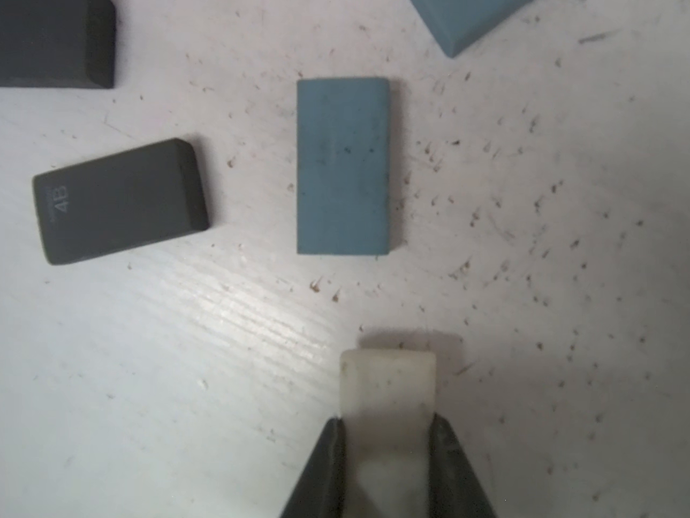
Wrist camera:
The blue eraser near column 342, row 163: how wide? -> 1.0 in.
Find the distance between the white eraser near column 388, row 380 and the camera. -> 3.7 in.
